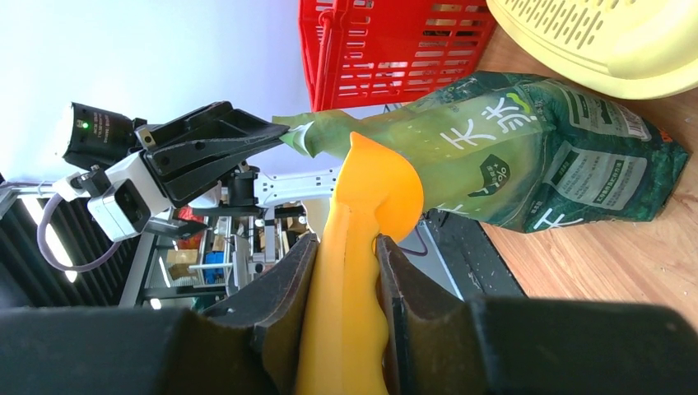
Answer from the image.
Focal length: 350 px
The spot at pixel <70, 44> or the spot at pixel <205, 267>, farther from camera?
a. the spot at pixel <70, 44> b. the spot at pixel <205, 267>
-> b
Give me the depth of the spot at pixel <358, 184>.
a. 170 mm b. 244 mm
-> a
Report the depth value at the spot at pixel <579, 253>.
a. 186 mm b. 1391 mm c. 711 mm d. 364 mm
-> d
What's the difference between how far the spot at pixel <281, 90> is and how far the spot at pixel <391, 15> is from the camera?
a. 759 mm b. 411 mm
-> b
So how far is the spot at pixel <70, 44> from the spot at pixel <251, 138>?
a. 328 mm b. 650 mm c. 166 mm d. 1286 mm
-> b
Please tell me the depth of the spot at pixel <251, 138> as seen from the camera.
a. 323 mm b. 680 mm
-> a
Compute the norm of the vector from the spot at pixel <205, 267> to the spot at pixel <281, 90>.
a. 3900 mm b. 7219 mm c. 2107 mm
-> a
